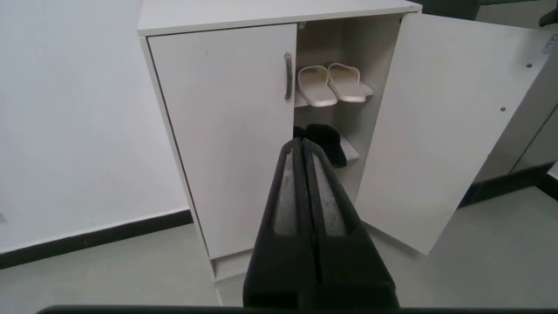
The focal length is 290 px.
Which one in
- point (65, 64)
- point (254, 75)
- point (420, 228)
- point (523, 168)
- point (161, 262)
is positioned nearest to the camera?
point (254, 75)

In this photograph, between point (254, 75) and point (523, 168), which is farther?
point (523, 168)

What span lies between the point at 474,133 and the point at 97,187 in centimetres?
93.9

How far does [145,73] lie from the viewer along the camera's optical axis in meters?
0.665

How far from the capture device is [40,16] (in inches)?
21.80

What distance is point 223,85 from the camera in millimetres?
468

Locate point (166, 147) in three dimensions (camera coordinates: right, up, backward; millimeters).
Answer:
(-309, 37, -800)

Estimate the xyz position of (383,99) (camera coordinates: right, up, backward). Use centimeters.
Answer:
(23.1, 13.3, -62.0)

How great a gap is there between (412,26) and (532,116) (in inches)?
25.26

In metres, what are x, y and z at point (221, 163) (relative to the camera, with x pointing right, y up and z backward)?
(-0.111, -0.005, -0.566)

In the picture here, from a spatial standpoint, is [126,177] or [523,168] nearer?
[126,177]

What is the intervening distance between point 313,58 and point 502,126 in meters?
0.458

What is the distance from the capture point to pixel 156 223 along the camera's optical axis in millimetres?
952

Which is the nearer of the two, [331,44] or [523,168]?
[331,44]

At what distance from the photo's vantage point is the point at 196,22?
0.404 m

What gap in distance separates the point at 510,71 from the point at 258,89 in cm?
41.6

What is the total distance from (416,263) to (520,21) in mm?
702

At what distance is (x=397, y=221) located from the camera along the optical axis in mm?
766

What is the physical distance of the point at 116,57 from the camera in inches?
24.84

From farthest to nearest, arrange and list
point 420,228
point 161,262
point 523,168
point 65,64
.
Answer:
point 523,168 → point 161,262 → point 420,228 → point 65,64

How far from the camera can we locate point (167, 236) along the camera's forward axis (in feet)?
3.136

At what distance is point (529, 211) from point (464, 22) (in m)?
0.980

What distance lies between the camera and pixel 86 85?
64.7 centimetres
